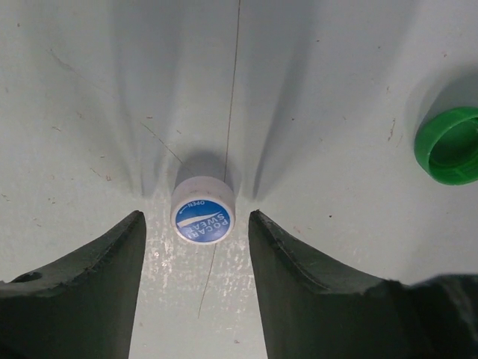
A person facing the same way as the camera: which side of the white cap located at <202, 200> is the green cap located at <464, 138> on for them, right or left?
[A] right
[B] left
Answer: A
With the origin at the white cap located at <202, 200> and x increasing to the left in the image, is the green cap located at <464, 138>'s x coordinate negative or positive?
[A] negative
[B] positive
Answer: A
